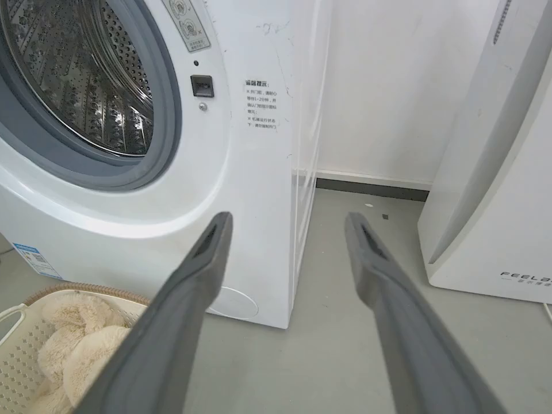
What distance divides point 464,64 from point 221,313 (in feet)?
2.545

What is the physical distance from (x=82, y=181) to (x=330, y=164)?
0.661 meters

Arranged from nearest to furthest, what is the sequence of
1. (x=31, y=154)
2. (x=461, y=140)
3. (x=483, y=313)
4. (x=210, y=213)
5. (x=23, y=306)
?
(x=210, y=213) → (x=31, y=154) → (x=23, y=306) → (x=461, y=140) → (x=483, y=313)

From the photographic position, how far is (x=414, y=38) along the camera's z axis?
24.43 inches

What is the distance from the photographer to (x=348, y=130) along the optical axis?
2.642ft

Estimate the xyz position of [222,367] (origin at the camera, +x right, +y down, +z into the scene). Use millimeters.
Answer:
(-102, 306, 541)

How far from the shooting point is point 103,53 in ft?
1.900

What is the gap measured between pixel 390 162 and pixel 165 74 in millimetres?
704

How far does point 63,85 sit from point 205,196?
1.251ft

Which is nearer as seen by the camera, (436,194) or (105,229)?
(105,229)

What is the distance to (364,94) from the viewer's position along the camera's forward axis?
729 mm

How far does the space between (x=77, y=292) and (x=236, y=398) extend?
0.339 metres

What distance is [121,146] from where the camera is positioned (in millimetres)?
540

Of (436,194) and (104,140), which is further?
(436,194)

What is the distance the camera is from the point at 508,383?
50.2 centimetres

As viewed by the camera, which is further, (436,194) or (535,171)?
(436,194)

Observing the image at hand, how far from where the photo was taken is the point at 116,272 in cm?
57.0

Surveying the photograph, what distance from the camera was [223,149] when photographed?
1.130 feet

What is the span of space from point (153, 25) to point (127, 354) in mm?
313

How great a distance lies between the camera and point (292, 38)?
236mm

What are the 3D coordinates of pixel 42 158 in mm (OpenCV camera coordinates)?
(-362, -75, 439)

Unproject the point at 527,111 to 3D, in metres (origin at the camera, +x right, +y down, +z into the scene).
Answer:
(0.370, -0.141, 0.393)

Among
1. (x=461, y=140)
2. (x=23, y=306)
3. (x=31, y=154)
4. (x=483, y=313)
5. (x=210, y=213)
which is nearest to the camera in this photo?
(x=210, y=213)
